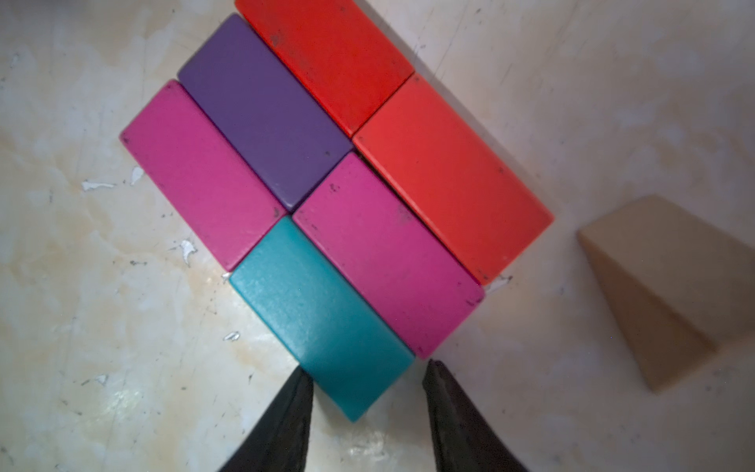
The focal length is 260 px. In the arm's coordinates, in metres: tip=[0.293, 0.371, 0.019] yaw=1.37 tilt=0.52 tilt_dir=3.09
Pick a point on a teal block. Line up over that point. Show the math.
Teal block: at (318, 314)
Going straight down, the gripper lands at: (369, 378)
Gap right in the image ≈ -0.015 m
Gap up in the image ≈ 0.023 m
Image right, in the arm's axes = (cos(yaw), sin(yaw)) = (cos(1.37), sin(1.37)) = (0.199, 0.980)
Image up, in the arm's axes = (-sin(yaw), cos(yaw)) = (-0.980, 0.199)
Move = gap right × image right + gap up × image up = -0.015 × (0.199, 0.980) + 0.023 × (-0.980, 0.199) = (-0.026, -0.010) m
New position = tip + move = (0.293, 0.371) + (-0.026, -0.010) = (0.267, 0.361) m
Length of the move = √((-0.026)² + (-0.010)²) = 0.028 m
Lined up before the move (within 0.02 m)? 0.028 ≥ 0.02, so no
